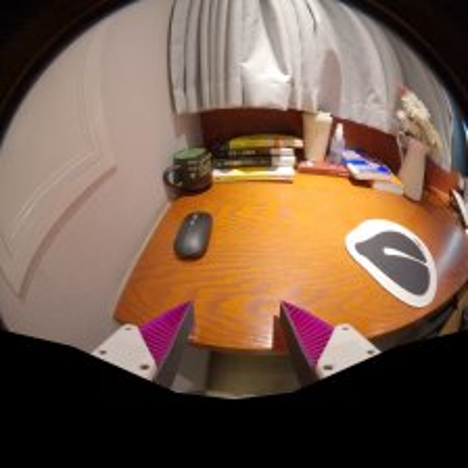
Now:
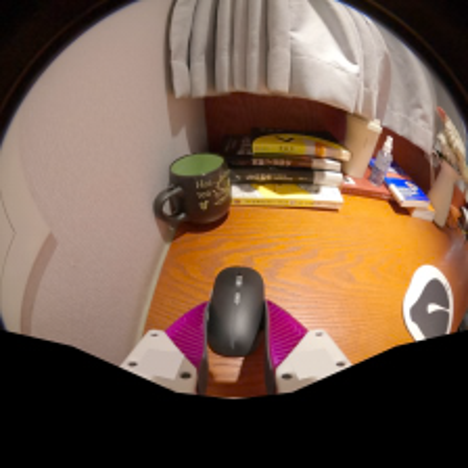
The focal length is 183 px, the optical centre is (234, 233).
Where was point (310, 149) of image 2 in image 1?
[270, 142]
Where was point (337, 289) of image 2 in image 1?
[277, 222]
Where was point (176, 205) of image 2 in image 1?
[177, 177]
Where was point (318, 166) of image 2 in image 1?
[275, 152]
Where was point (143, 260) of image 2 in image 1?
[154, 203]
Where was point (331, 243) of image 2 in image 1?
[279, 199]
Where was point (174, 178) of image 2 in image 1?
[176, 161]
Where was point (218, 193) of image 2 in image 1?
[201, 168]
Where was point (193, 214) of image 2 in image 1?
[187, 182]
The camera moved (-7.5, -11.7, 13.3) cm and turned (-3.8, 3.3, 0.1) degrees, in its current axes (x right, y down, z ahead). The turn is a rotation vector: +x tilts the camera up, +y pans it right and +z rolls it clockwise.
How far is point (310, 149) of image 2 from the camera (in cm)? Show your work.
Same point in image 1: (270, 142)
Lens distortion: too large to triangulate
Depth by eye ≈ 30.3 cm
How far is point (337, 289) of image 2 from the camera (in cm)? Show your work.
Same point in image 1: (277, 222)
Lens distortion: too large to triangulate
Depth by eye ≈ 20.5 cm
